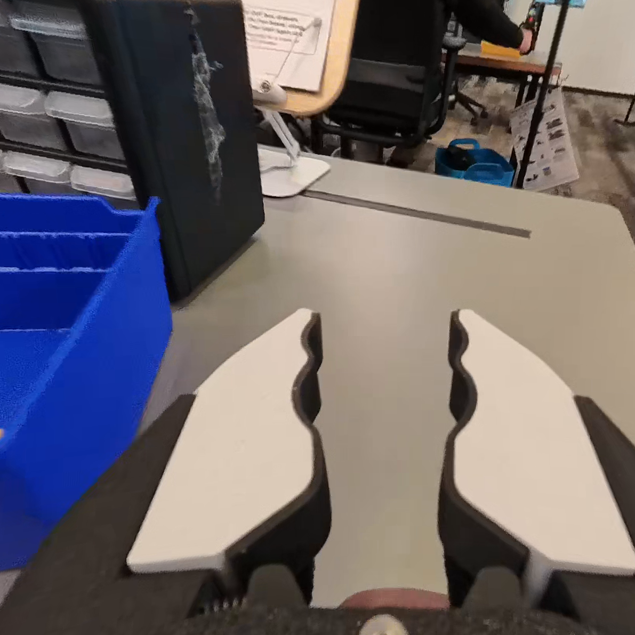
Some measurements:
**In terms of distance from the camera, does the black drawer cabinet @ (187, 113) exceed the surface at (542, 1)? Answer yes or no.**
No.

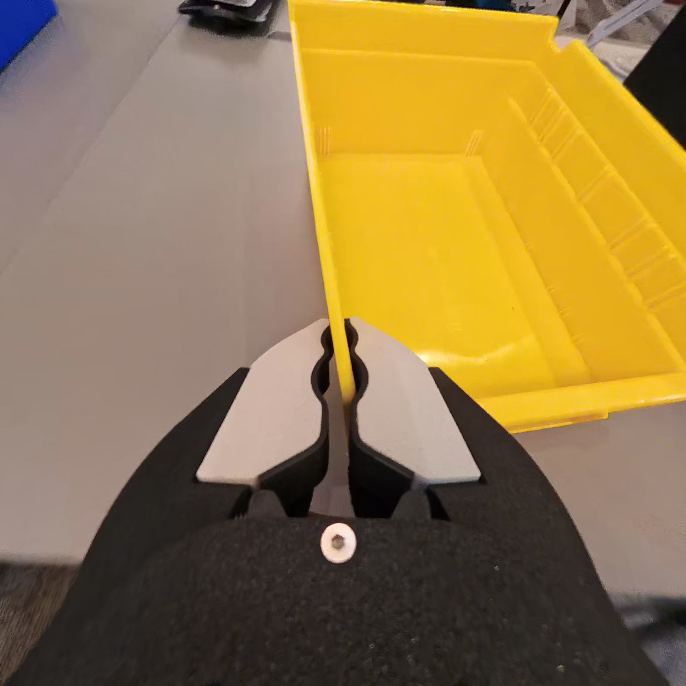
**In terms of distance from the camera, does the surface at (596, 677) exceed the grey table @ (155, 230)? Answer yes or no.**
No.

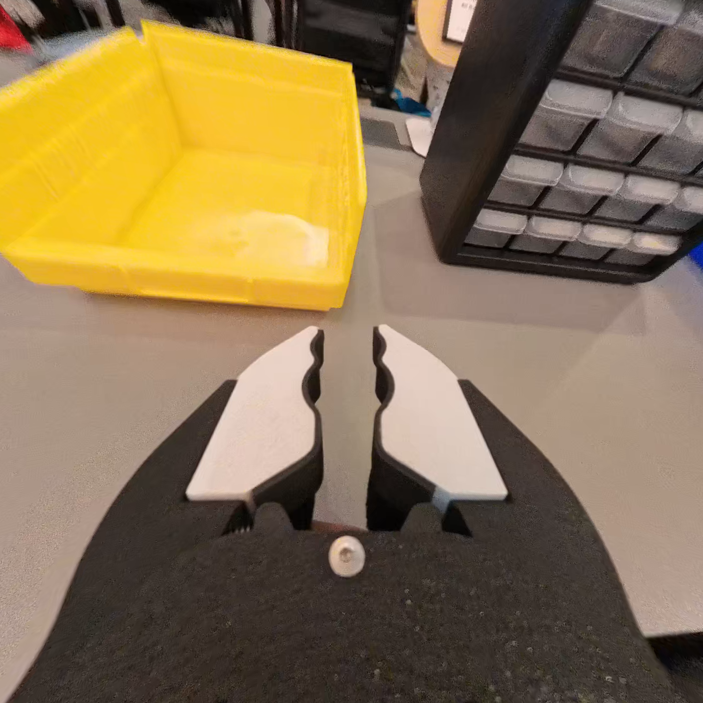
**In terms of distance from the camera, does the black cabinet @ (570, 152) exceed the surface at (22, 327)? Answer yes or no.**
Yes.

